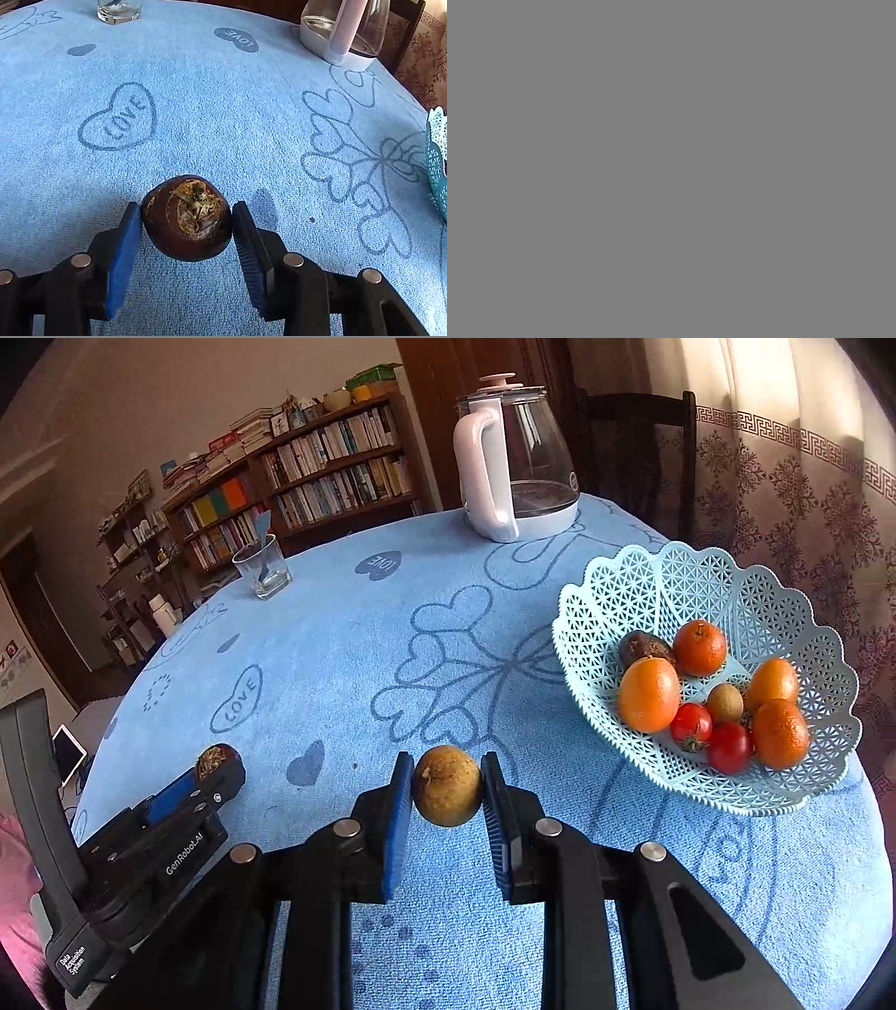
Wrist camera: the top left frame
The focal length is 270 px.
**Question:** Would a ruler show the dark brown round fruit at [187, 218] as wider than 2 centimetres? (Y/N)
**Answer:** Y.

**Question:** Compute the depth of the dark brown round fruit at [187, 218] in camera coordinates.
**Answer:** Approximately 4.3 inches.

